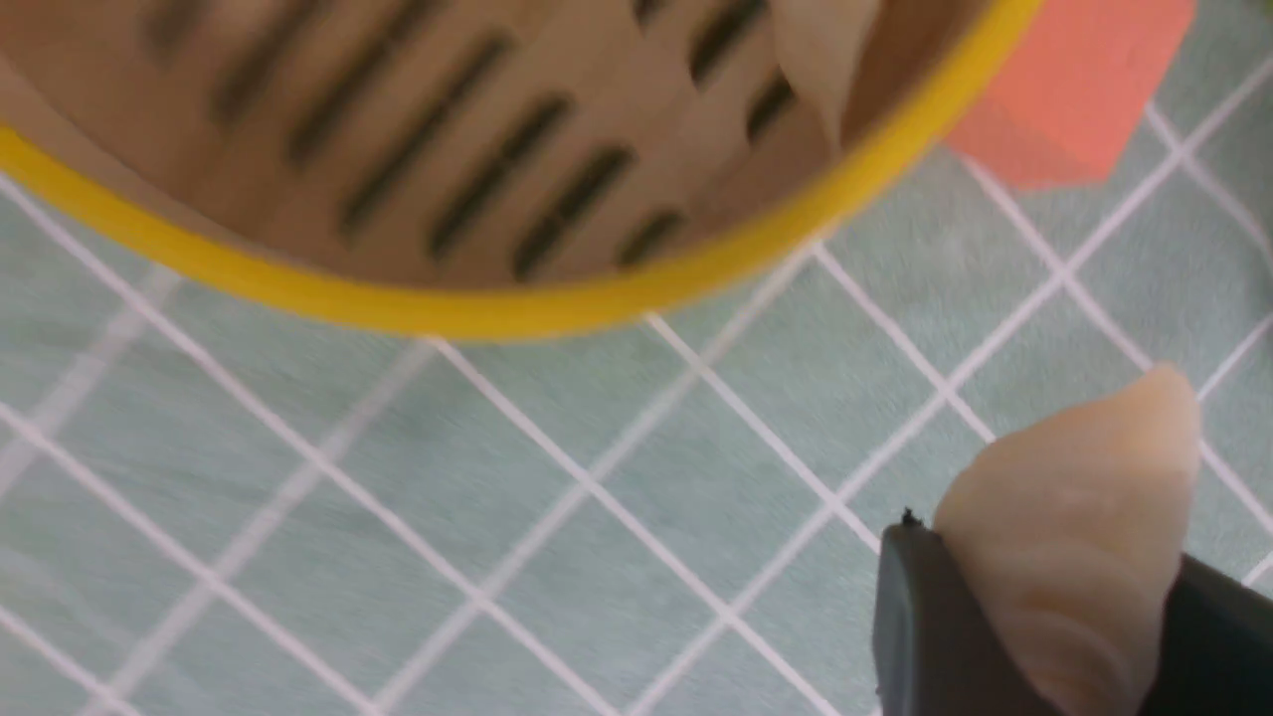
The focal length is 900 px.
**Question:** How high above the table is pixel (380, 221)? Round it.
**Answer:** ~3 cm.

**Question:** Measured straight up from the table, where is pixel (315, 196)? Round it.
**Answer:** ~3 cm.

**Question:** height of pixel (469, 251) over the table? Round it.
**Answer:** ~3 cm.

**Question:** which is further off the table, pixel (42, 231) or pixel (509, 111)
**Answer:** Pixel (509, 111).

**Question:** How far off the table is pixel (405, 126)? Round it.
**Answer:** ~3 cm.

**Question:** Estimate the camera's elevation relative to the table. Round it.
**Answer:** ~21 cm.

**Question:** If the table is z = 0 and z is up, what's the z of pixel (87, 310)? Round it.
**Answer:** ~0 cm.

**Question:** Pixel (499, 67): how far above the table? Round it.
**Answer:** ~3 cm.

